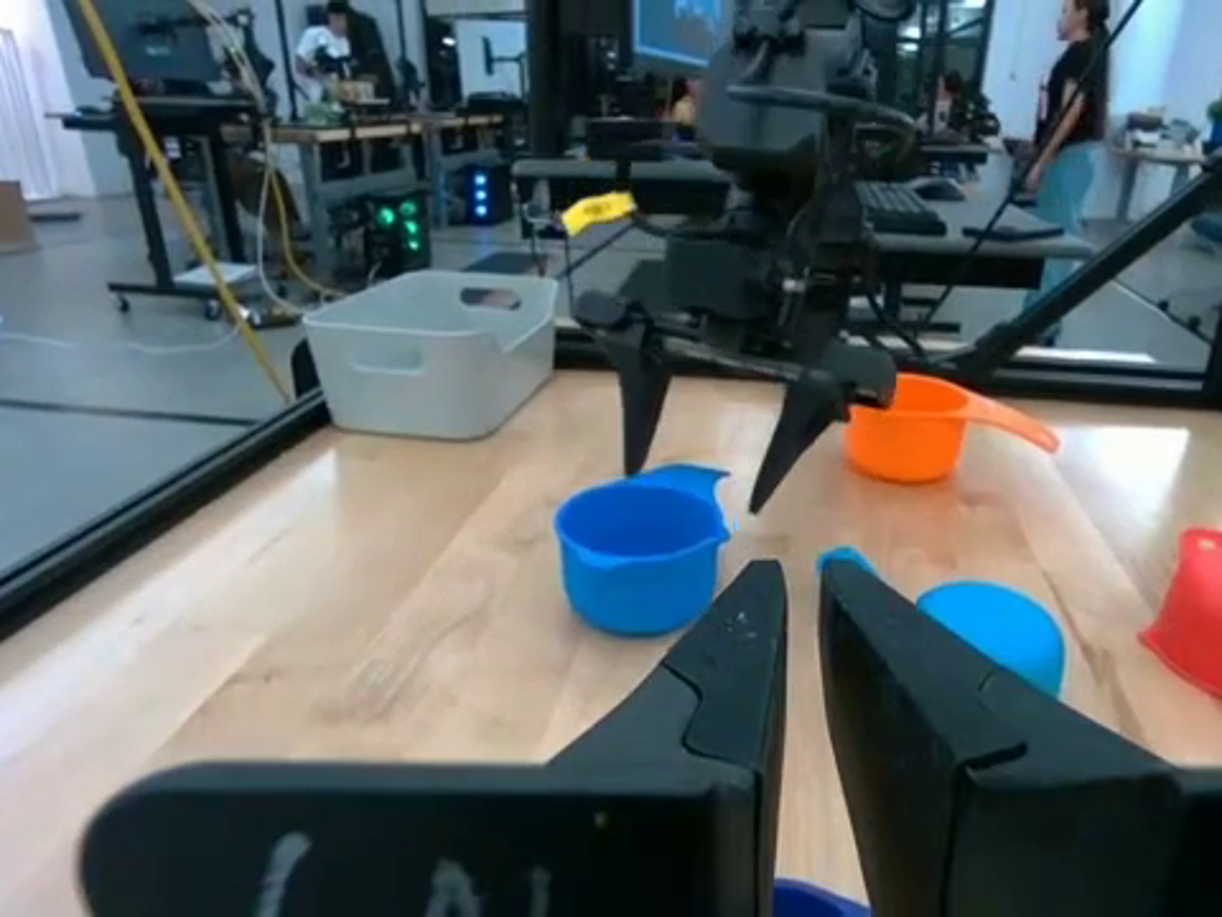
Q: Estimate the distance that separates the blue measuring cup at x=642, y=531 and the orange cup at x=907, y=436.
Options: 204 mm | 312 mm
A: 204 mm
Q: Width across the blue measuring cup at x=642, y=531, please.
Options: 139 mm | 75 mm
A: 75 mm
